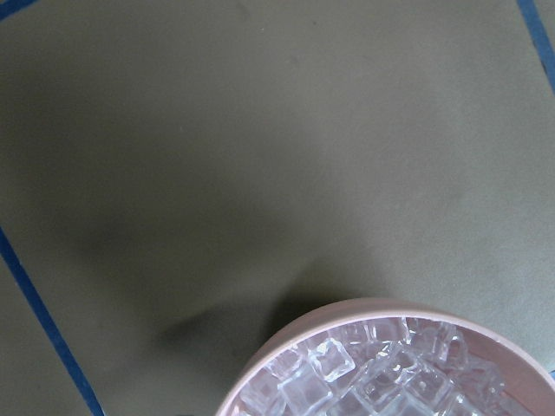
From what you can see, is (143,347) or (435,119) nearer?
(435,119)

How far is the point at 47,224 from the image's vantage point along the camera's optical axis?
0.952ft

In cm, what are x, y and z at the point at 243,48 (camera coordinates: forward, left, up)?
(27.3, 2.4, 10.8)

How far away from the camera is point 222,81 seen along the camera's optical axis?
27.6 cm

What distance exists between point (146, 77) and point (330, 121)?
13.1 centimetres

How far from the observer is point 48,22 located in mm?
273

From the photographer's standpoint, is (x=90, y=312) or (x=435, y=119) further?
(x=90, y=312)

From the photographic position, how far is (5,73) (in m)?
0.278

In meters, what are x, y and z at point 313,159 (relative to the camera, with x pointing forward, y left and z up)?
(0.282, -0.025, 0.034)

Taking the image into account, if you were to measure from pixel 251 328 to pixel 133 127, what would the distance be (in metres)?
0.168

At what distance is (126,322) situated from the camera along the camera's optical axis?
299mm

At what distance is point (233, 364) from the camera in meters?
0.301

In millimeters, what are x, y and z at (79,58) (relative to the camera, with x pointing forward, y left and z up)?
(276, 137, 102)

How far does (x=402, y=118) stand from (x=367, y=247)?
3.70 inches

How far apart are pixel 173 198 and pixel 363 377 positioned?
17.3 centimetres

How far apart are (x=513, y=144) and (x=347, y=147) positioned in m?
0.115

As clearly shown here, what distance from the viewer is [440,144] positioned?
279 mm

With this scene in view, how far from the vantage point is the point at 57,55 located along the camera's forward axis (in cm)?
27.6

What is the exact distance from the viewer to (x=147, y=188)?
28.6 centimetres

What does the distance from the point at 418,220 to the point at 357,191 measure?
4.8 centimetres
